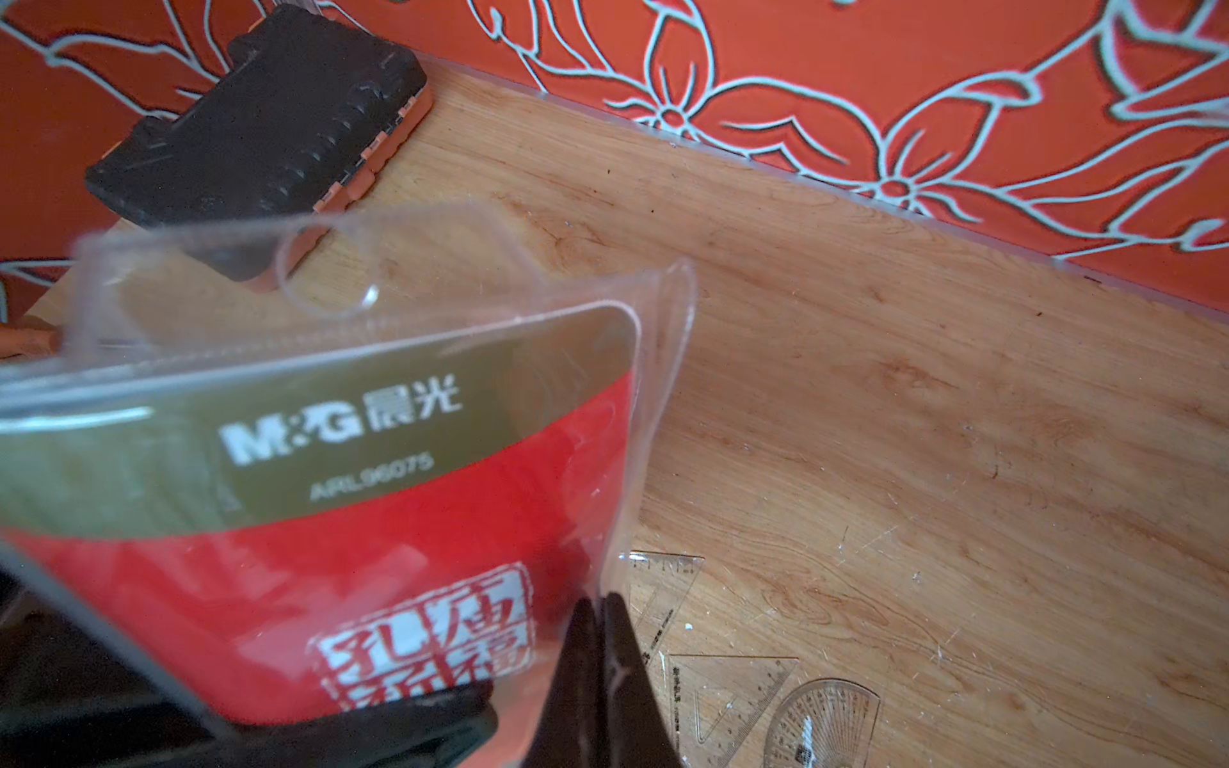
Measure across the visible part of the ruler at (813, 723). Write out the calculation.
Physical size ~ 6.5 cm
Edge pixels: (771, 723), (874, 723)
Size in pixels = 874 - 771 = 103 px
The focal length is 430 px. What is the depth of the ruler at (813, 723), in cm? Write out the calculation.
Depth = focal length * physical size / size in pixels = 430 * 6.5 / 103 = 27.1 cm
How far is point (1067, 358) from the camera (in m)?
0.35
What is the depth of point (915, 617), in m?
0.29
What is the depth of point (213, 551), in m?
0.06
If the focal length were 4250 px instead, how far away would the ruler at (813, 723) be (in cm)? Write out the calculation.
Depth = focal length * physical size / size in pixels = 4250 * 6.5 / 103 = 268.2 cm
